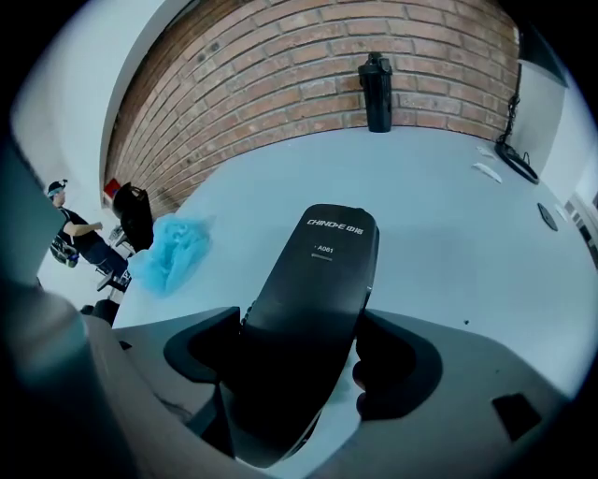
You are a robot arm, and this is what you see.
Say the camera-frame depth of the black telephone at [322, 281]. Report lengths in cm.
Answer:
9.1
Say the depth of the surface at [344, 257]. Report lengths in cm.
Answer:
9.7
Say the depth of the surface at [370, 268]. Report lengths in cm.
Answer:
9.4
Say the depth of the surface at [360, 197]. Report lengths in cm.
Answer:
17.6
